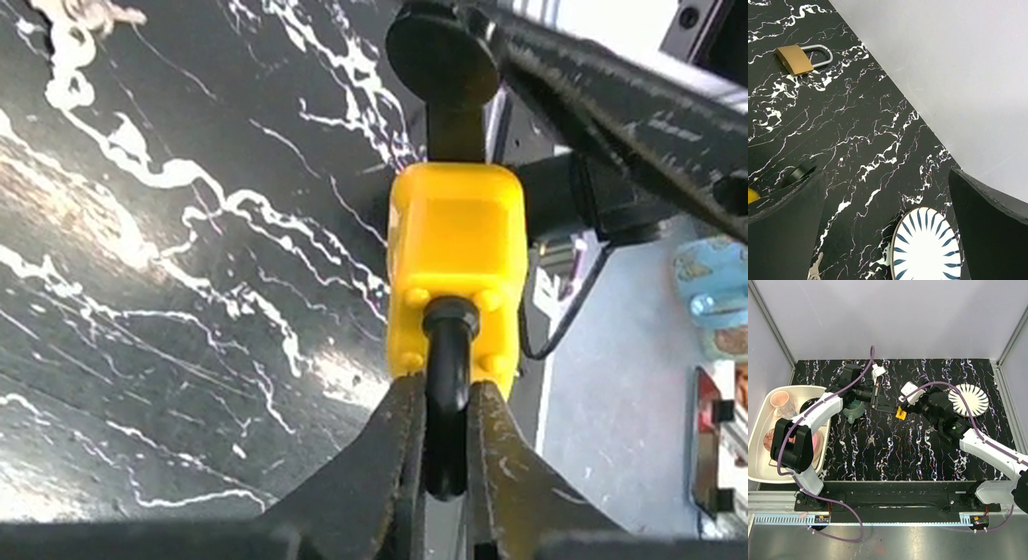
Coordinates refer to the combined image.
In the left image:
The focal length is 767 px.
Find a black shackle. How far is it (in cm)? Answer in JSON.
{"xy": [447, 359], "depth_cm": 13.2}
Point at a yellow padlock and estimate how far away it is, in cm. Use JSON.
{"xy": [455, 241], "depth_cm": 14.6}
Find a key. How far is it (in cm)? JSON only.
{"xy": [441, 51], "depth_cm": 14.2}
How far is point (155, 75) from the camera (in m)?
0.364
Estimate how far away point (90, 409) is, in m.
0.312
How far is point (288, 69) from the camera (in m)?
0.438
